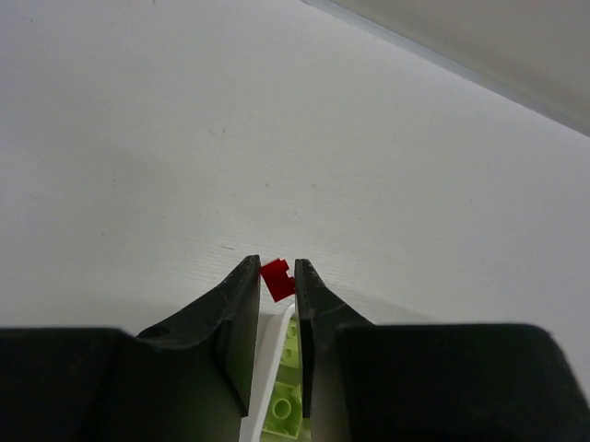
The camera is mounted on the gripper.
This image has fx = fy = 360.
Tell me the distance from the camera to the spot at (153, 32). 300 millimetres.
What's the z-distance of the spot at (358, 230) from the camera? 331 millimetres.
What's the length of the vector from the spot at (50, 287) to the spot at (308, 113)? 250 millimetres.
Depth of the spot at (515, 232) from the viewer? 414 millimetres.
